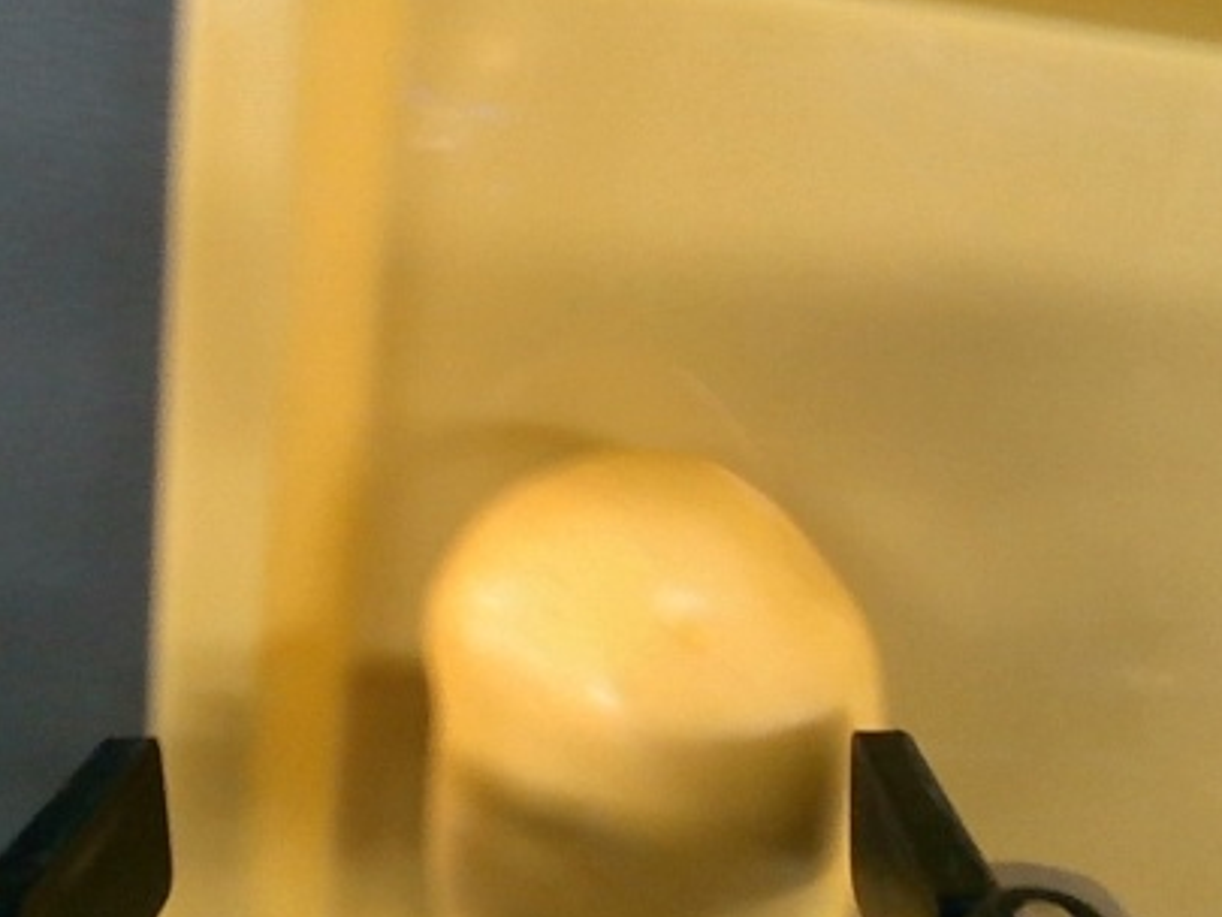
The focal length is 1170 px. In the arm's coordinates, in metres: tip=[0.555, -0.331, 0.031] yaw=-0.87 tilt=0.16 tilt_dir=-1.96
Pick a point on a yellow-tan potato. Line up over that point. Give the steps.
Yellow-tan potato: at (638, 764)
Spot straight below the gripper: (512, 810)
Gap right in the image ≈ 0.016 m
Gap up in the image ≈ 0.015 m
Image right, in the arm's axes = (cos(yaw), sin(yaw)) = (cos(-0.87), sin(-0.87)) = (0.645, -0.764)
Image up, in the arm's axes = (-sin(yaw), cos(yaw)) = (0.764, 0.645)
Move = gap right × image right + gap up × image up = 0.016 × (0.645, -0.764) + 0.015 × (0.764, 0.645) = (0.022, -0.003) m
New position = tip + move = (0.555, -0.331) + (0.022, -0.003) = (0.577, -0.334) m
Distance to move = √(0.022² + (-0.003)²) = 0.022 m
Lined up before moving (within 0.02 m)? 0.022 ≥ 0.02, so no
